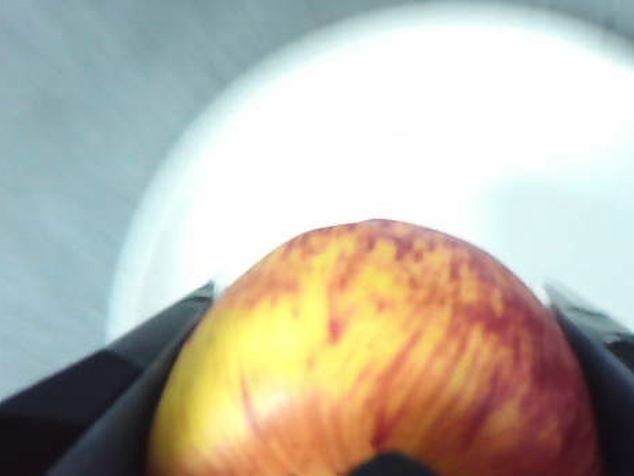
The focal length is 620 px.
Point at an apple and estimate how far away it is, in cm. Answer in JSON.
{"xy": [377, 337], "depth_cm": 7.7}
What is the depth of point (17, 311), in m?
0.223
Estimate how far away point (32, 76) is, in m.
0.230
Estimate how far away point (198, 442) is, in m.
0.077
